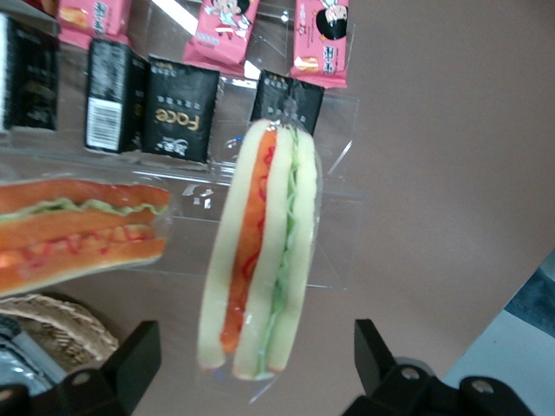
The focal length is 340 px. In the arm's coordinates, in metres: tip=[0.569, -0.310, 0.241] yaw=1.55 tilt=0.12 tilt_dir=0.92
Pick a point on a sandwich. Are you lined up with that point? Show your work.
Sandwich: pixel (261, 251)
Going straight down, the gripper lands at: (259, 315)
Offset right in the image ~ 0.002 m
Offset up in the image ~ 0.025 m
Image right, in the arm's axes = (cos(yaw), sin(yaw)) = (cos(1.55), sin(1.55)) = (0.021, 1.000)
Image up, in the arm's axes = (-sin(yaw), cos(yaw)) = (-1.000, 0.021)
Move = offset right * image right + offset up * image up = 0.002 * (0.021, 1.000) + 0.025 * (-1.000, 0.021) = (-0.025, 0.003) m
New position = tip + move = (0.569, -0.310) + (-0.025, 0.003) = (0.544, -0.307) m
Distance to move = sqrt((-0.025)**2 + 0.003**2) = 0.025 m
Lined up (within 0.02 m)? 0.025 >= 0.02, so no
